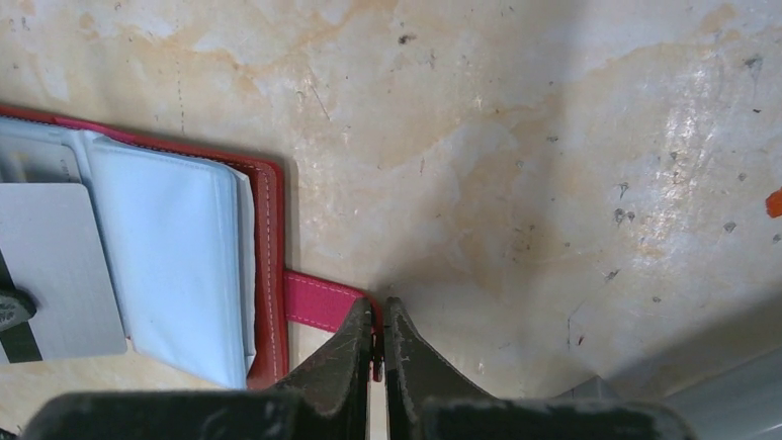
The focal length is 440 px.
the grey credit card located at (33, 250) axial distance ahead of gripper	0.031 metres.
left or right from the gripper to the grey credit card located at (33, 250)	Left.
